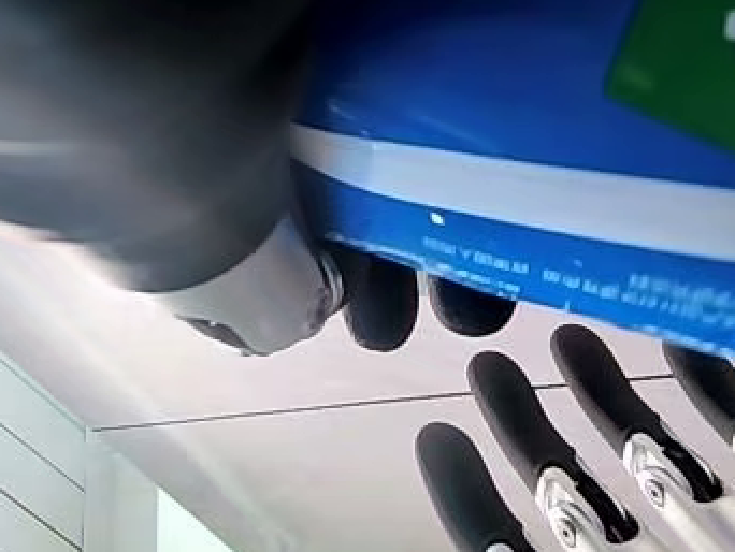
Is it point (297, 465) or point (190, 278) that's closer to the camera?
point (190, 278)
what is distance of point (235, 366) to the camera
Measure in millimetres. Leave out the unit.
1034
depth from camera for point (484, 233)
Measure in millimetres. Leave out the unit.
88
Estimate depth: point (723, 550). Measure in millimetres. Leave out the unit.
163
Depth to point (127, 263), please. Measure in millimetres. Leave out the unit.
92
Distance of point (243, 200) from the lens? Measure in millimetres. Leave out the unit.
91
